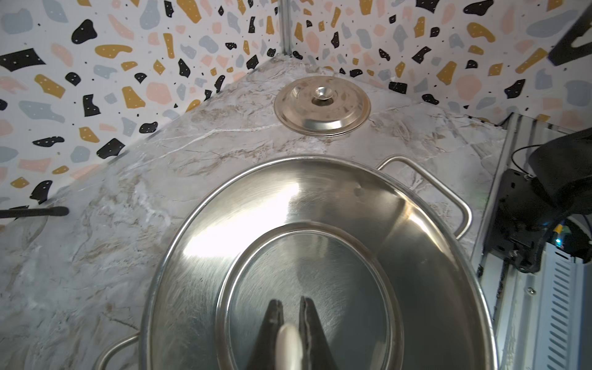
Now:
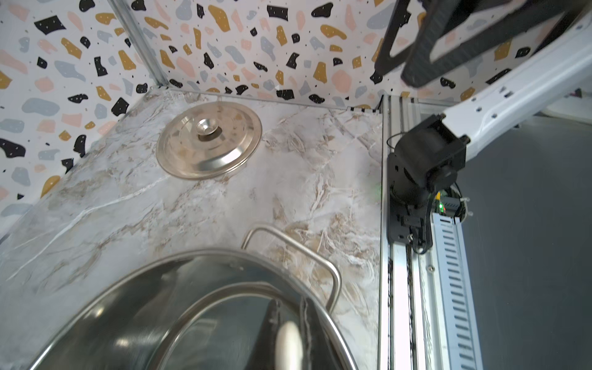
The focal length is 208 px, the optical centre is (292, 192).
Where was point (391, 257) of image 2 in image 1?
[482, 265]
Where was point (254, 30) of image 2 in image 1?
[393, 18]
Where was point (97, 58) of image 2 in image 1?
[253, 18]
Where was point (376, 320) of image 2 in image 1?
hidden
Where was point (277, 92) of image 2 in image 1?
[390, 84]
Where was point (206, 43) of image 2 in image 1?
[341, 23]
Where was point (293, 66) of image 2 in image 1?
[419, 60]
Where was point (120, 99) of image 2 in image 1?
[255, 56]
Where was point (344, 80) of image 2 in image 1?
[470, 87]
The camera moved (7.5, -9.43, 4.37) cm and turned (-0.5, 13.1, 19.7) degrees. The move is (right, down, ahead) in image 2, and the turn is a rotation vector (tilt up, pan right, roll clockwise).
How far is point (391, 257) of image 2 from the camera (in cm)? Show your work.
Match in image 1: (482, 265)
Lens distortion: small
Corrected for the turn = (482, 265) rotated by (0.5, -13.1, -19.7) degrees = (419, 202)
Parallax in y = 202 − 257 = -55 px
Pixels from centre = 202 − 192 = 10 px
Depth = (focal length × move down − pixels from centre × move ahead) ÷ parallax = (208 × (-9.43) − 10 × 4.37) ÷ (-55) = (-1961.44 − 43.7) ÷ (-55) = -2005.14 ÷ (-55) = 36.5 cm
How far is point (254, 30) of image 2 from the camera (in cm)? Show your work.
Match in image 1: (393, 18)
Lens distortion: small, but non-square pixels can throw off triangulation
Depth ≈ 53.1 cm
